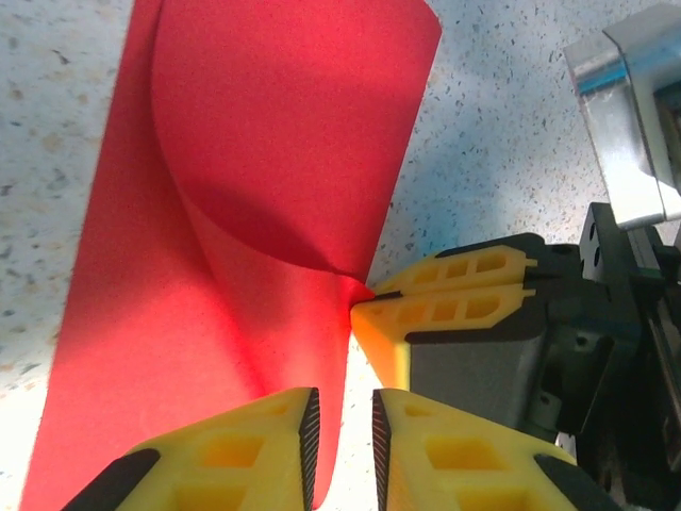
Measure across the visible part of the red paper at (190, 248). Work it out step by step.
Real size ≈ 9.1 cm
Edge pixels: (85, 224), (366, 288)
Size in pixels = sqrt((366 - 85)^2 + (288 - 224)^2) = 288 px
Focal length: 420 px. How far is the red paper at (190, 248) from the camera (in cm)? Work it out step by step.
Depth = focal length * real size / size in pixels = 420 * 9.1 / 288 = 13.3 cm
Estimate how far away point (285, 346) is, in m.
0.141
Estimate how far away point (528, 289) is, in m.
0.121
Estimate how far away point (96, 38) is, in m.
0.096
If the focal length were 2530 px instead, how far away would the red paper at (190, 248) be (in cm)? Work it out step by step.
Depth = focal length * real size / size in pixels = 2530 * 9.1 / 288 = 79.9 cm
